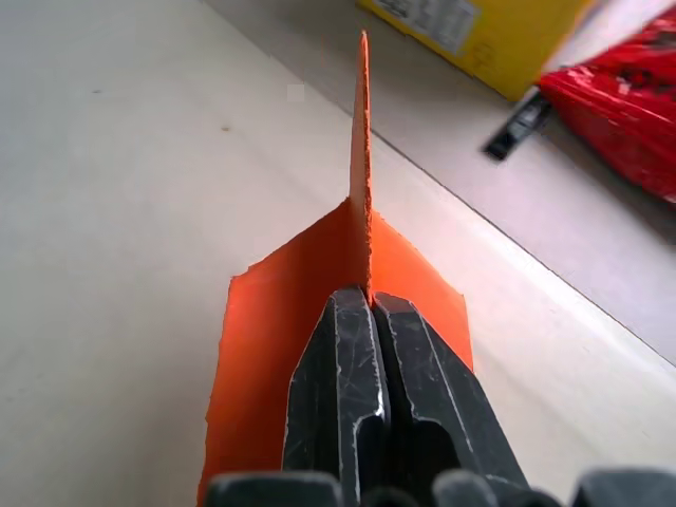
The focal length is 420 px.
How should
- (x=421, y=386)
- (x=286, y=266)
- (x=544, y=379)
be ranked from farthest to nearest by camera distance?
(x=544, y=379), (x=286, y=266), (x=421, y=386)

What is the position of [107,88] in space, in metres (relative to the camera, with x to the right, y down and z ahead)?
(-0.127, -0.089, 0.225)

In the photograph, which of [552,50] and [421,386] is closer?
[421,386]

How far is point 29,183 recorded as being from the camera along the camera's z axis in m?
0.192

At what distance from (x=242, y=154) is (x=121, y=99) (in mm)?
75

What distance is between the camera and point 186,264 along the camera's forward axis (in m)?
0.183

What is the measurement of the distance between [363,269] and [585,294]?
157 mm

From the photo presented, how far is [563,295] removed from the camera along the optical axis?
201 millimetres

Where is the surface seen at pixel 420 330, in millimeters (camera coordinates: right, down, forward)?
(15, 14, 73)

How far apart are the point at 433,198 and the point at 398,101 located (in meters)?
0.068

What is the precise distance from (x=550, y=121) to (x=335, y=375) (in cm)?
24.7

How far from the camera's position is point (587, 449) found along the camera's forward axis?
168 mm

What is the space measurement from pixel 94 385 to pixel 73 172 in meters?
0.104

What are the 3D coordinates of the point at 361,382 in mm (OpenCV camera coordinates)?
(4, 20, 62)

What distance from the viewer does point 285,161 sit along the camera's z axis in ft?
0.717

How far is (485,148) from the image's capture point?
0.777 feet

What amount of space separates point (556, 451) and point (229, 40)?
278 mm

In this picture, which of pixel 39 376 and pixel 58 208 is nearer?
pixel 39 376

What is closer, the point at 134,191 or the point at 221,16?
the point at 134,191

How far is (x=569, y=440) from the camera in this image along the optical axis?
6.62 inches

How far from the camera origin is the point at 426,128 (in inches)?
9.43

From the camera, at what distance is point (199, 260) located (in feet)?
0.605

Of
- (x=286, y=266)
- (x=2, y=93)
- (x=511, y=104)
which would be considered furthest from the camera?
(x=511, y=104)
